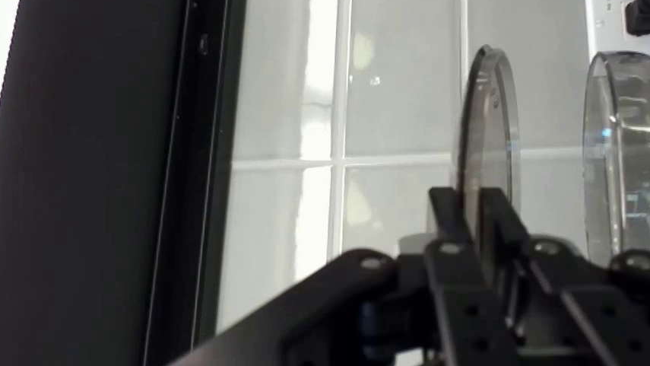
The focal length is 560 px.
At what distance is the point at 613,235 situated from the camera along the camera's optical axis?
0.219 m

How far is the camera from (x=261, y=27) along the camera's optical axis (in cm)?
51.0

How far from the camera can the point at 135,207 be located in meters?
0.420

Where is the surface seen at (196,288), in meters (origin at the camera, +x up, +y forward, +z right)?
(-0.083, 0.450, -0.100)

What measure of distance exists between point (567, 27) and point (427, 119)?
0.130 meters

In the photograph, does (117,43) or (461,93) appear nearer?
(117,43)

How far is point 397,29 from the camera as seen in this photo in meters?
0.473

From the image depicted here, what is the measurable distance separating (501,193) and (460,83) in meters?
0.305

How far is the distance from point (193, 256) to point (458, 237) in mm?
353

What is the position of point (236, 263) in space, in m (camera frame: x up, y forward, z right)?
(-0.066, 0.468, -0.072)

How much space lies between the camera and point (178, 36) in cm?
48.0

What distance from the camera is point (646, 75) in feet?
0.764

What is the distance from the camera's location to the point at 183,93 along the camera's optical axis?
0.471 metres

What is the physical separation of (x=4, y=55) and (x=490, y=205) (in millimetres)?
252

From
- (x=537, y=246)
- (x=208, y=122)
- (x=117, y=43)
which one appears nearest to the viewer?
(x=537, y=246)

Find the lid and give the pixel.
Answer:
[491, 120]

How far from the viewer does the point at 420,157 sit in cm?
44.2

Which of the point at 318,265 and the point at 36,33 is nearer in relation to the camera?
the point at 36,33
